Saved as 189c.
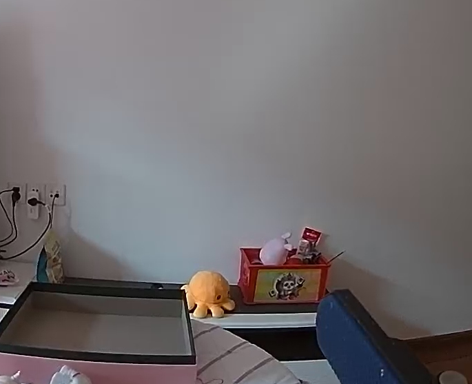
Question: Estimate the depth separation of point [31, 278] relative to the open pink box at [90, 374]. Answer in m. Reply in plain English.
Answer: The extra depth of point [31, 278] over the open pink box at [90, 374] is 0.97 meters.

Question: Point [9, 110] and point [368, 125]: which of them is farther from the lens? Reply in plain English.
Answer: Of point [9, 110] and point [368, 125], the more remote from the camera is point [368, 125].

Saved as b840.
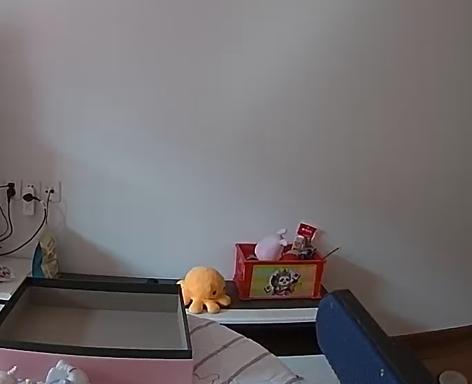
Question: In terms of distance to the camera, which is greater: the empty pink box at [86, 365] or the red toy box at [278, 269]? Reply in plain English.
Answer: Between the empty pink box at [86, 365] and the red toy box at [278, 269], the object deeper in the scene is the red toy box.

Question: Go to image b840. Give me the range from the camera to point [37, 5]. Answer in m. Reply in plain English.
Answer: The image puts point [37, 5] at a depth of 1.50 meters.

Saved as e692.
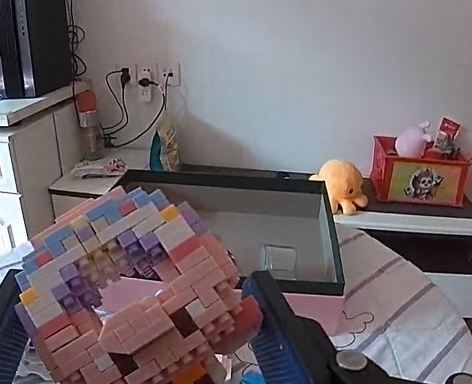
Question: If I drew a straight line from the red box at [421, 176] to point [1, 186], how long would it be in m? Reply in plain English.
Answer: The distance of the red box at [421, 176] from point [1, 186] is about 1.36 meters.

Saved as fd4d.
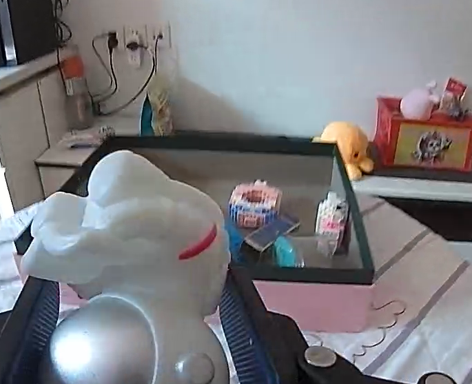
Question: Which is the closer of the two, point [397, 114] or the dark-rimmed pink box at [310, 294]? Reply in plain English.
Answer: In the comparison between point [397, 114] and the dark-rimmed pink box at [310, 294], the closer to the camera is the dark-rimmed pink box at [310, 294].

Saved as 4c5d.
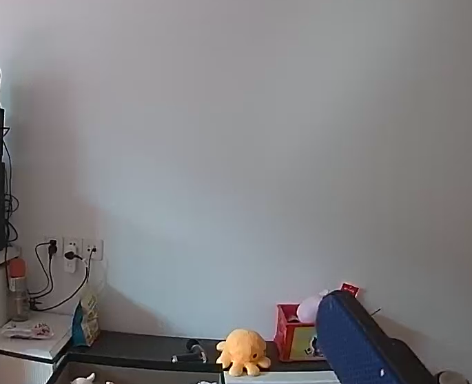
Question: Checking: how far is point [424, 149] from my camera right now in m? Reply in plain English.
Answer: Seen from the camera, point [424, 149] lies at a depth of 1.74 meters.

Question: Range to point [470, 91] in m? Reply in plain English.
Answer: The camera sees point [470, 91] at a depth of 1.75 meters.

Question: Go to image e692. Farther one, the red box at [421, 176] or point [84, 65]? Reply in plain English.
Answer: Given the red box at [421, 176] and point [84, 65], the farther one from the lens is point [84, 65].

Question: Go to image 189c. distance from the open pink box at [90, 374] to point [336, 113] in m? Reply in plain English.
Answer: Taking depth into account, the open pink box at [90, 374] and point [336, 113] are 1.52 meters apart.

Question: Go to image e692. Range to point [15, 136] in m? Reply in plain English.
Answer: Along the camera's viewing axis, point [15, 136] is 1.13 meters out.

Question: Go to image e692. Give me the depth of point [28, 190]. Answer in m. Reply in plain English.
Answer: The distance between the camera and point [28, 190] comes out to 1.23 meters.

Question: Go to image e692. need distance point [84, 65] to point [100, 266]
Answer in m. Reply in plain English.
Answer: From point [84, 65] to point [100, 266] it is 1.64 meters.

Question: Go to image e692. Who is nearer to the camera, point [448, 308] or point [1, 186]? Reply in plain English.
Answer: Comparing point [448, 308] with point [1, 186], the nearer to the camera is point [448, 308].

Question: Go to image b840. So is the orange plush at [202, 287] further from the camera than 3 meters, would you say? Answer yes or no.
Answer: no

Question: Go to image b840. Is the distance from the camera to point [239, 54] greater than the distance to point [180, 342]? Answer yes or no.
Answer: yes

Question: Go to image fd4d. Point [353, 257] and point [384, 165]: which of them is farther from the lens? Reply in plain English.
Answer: Looking at point [353, 257] and point [384, 165], the one further back is point [384, 165].

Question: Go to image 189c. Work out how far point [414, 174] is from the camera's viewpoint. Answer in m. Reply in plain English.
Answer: In camera coordinates, point [414, 174] has a depth of 1.85 meters.

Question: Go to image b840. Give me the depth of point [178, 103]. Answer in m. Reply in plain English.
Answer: Point [178, 103] appears at a camera distance of 1.65 meters.

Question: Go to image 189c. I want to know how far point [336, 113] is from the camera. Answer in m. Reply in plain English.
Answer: Point [336, 113] appears at a camera distance of 1.76 meters.

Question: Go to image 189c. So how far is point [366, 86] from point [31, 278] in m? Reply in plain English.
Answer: The straight-line distance between point [366, 86] and point [31, 278] is 1.59 meters.

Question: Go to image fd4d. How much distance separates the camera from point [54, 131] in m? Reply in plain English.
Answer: Judging by eye, point [54, 131] is 1.35 meters from the camera.

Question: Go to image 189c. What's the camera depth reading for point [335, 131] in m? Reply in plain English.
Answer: The estimated depth of point [335, 131] from the camera is 1.77 meters.

